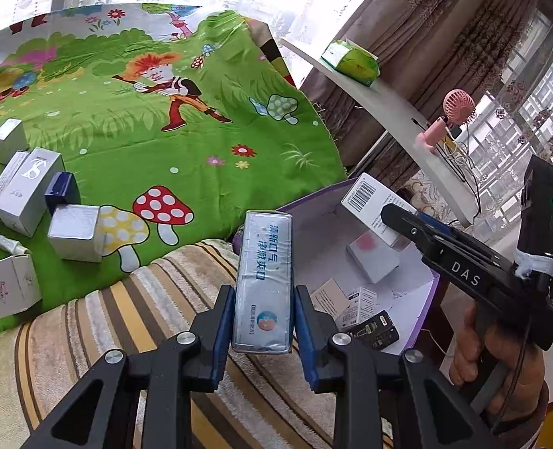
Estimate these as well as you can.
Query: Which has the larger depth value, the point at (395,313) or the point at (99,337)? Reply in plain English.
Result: The point at (395,313).
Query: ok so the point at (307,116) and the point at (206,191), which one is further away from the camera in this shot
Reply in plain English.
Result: The point at (307,116), by depth.
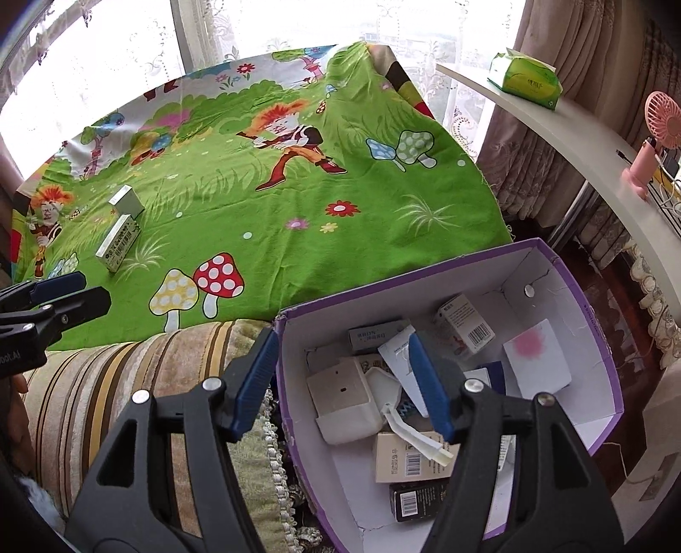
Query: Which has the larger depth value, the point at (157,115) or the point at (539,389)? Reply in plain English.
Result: The point at (157,115).
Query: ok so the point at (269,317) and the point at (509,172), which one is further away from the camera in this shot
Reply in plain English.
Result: The point at (509,172), by depth.
